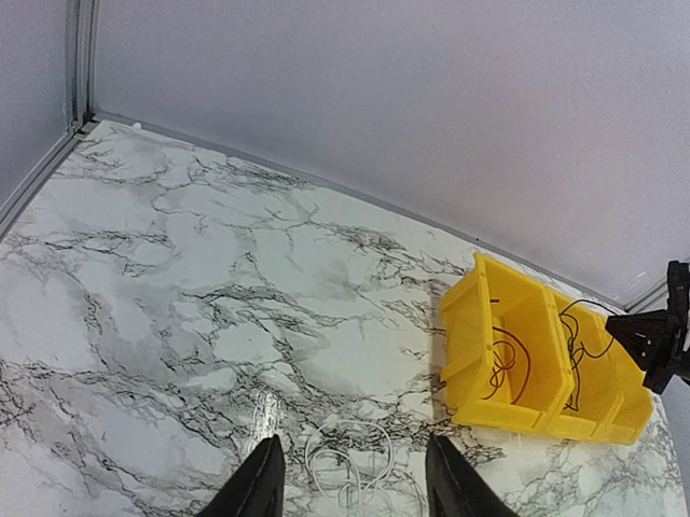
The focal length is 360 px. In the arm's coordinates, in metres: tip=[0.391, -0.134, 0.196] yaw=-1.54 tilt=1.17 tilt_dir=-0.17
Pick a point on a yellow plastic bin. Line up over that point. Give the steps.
Yellow plastic bin: pixel (590, 409)
Where the gripper would land: (246, 489)
Offset right in the picture ~ 0.413 m
Offset up in the picture ~ 0.078 m
Picture right, in the arm's axes = (cos(yaw), sin(yaw)) = (cos(-1.54), sin(-1.54)) = (0.031, -1.000)
Picture up, in the arm's axes = (-sin(yaw), cos(yaw)) = (1.000, 0.031)
Move = offset right * picture right + offset up * picture up = 0.413 * (0.031, -1.000) + 0.078 * (1.000, 0.031) = (0.091, -0.411) m
New position = tip + move = (0.391, -0.134) + (0.091, -0.411) = (0.482, -0.545) m
Length of the move = sqrt(0.091**2 + (-0.411)**2) = 0.421 m
Lined up before moving (within 0.02 m)? 0.421 >= 0.02, so no
